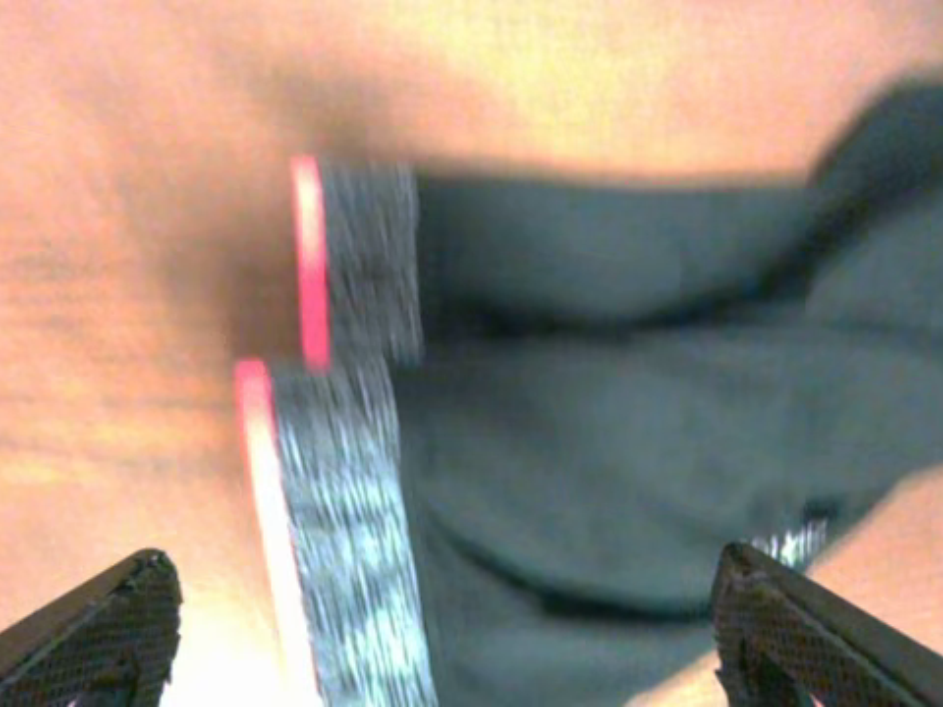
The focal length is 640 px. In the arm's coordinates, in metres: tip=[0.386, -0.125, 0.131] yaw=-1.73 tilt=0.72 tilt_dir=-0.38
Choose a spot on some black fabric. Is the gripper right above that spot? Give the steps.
Black fabric: pixel (727, 352)
Spot straight below the gripper: (361, 544)
Error right in the image ≈ 0.148 m
Error up in the image ≈ 0.074 m
Image right, in the arm's axes = (cos(yaw), sin(yaw)) = (cos(-1.73), sin(-1.73)) = (-0.159, -0.987)
Image up, in the arm's axes = (-sin(yaw), cos(yaw)) = (0.987, -0.159)
Move = error right × image right + error up × image up = 0.148 × (-0.159, -0.987) + 0.074 × (0.987, -0.159) = (0.050, -0.158) m
Goal = tip + move = (0.386, -0.125) + (0.050, -0.158) = (0.436, -0.283) m
Length of the move = √(0.050² + (-0.158)²) = 0.166 m
Lined up (within 0.02 m)? 0.166 ≥ 0.02, so no
